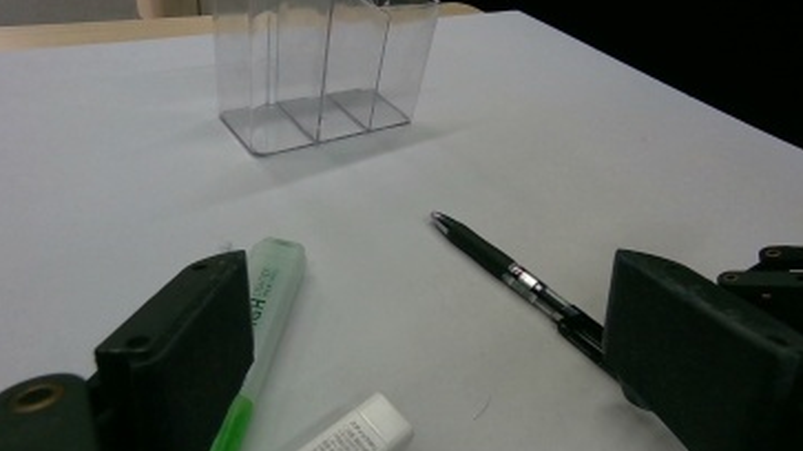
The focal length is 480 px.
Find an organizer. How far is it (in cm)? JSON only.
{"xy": [321, 38], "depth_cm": 26.3}
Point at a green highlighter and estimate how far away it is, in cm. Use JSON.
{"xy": [275, 255], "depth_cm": 21.5}
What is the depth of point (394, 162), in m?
0.316
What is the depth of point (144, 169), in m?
0.264
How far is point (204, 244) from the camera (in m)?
0.231
